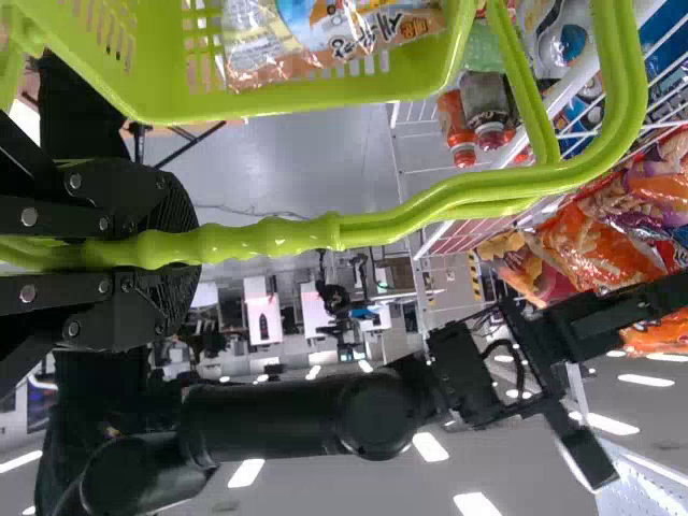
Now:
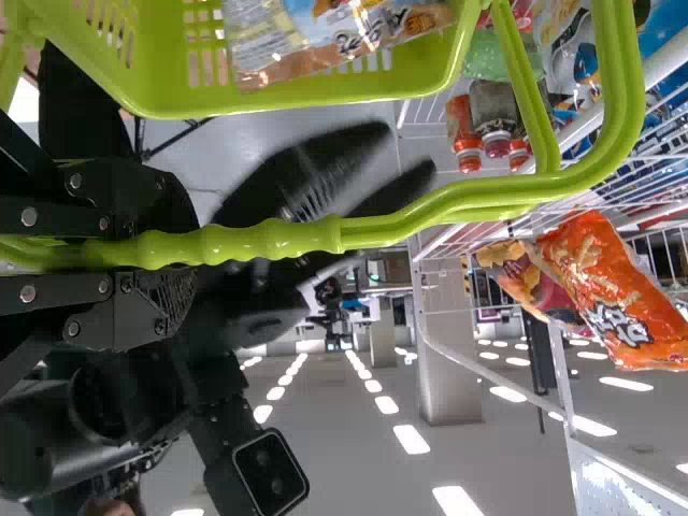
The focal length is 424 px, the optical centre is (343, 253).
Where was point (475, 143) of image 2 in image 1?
[469, 137]
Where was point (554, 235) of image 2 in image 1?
[552, 223]
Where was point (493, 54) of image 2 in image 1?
[479, 43]
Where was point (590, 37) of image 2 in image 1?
[575, 18]
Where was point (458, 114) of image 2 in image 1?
[450, 109]
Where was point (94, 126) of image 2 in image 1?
[94, 146]
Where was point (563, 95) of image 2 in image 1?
[551, 79]
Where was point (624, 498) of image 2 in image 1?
[643, 490]
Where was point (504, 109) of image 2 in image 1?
[495, 100]
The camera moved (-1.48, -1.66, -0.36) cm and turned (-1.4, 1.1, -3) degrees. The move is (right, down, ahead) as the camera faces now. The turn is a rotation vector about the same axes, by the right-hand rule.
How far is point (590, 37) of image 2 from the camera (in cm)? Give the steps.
Same point in image 1: (575, 18)
Lens distortion: small
Without the rotation = (575, 18) rotated by (1.4, -1.1, 3) degrees = (580, 19)
Shift in y = 19 - 37 = -18 px
Pixels from centre = 19 - 253 = -234 px
Depth = (focal length * move down - pixels from centre * move ahead) / shift = (424 * (-1.66) - (-234) * (-0.36)) / (-18) = (-703.84 - 84.24) / (-18) = -788.08 / (-18) = 43.8 cm
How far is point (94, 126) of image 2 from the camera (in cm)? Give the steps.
Same point in image 1: (94, 146)
Lens distortion: small
Without the rotation = (94, 146) rotated by (1.4, -1.1, 3) degrees = (88, 120)
Shift in x = 88 - 94 = -6 px, too small to triangulate
Depth ~ 123.9 cm
